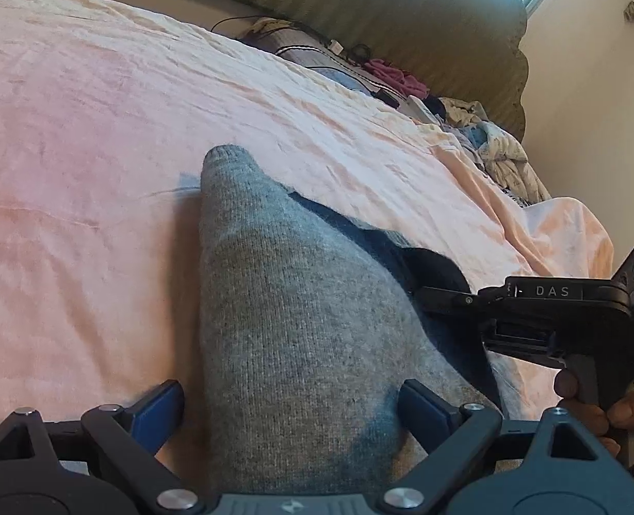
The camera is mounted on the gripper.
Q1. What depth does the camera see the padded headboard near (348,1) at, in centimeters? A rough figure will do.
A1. 123 centimeters.

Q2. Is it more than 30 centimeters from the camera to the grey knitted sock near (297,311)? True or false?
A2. False.

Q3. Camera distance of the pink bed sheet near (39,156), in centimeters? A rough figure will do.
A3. 18 centimeters.

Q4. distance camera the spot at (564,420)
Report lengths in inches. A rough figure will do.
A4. 3 inches.

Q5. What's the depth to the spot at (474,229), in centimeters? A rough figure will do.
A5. 53 centimeters.

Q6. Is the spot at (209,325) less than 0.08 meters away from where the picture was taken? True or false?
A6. False.

